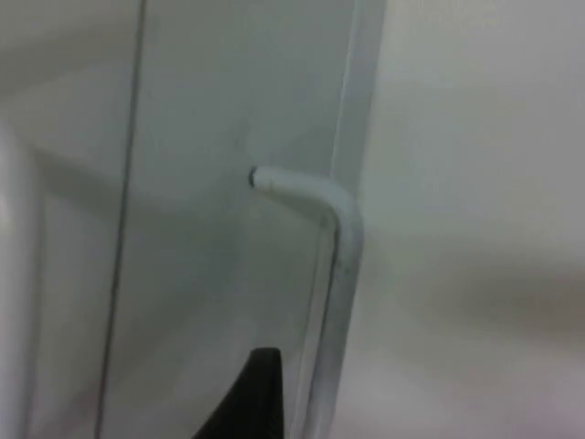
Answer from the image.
I want to know how far the point at (x=416, y=379) is from the point at (x=410, y=207).
(1) 11 centimetres
(2) 5 centimetres
2
Can you tell how far the point at (x=446, y=180) is from the camera?
(1) 11 centimetres
(2) 26 centimetres
(3) 17 centimetres
3
Depth to the point at (x=417, y=309), please.
(1) 33 centimetres
(2) 61 centimetres
(3) 17 centimetres
3
I need to know which of the point at (x=472, y=316) and the point at (x=268, y=419) is farther from the camera.
(1) the point at (x=472, y=316)
(2) the point at (x=268, y=419)
1
Give me the depth of the point at (x=416, y=379).
(1) 32 centimetres
(2) 17 centimetres
2
How far back from the lens is the point at (x=410, y=207)?
(1) 59 centimetres
(2) 109 centimetres
(3) 17 centimetres
(4) 32 centimetres
3
Work out how far the point at (x=454, y=107) is from the camera's viewpoint.
(1) 17 centimetres
(2) 30 centimetres
1
